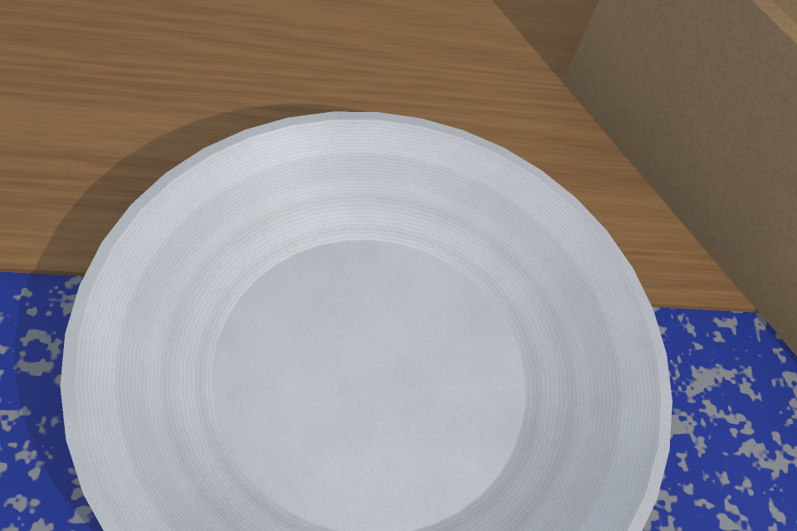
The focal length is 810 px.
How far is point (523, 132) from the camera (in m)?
0.279
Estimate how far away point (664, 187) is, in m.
0.270
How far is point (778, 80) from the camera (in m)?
0.216
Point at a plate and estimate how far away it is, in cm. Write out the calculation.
Position in the image: (364, 343)
Edge pixels: (69, 321), (656, 321)
Size in pixels = 656 - 69 = 587 px
True size ≈ 15.2 cm
Distance = focal length * true size / size in pixels = 810 * 15.2 / 587 = 21.0 cm
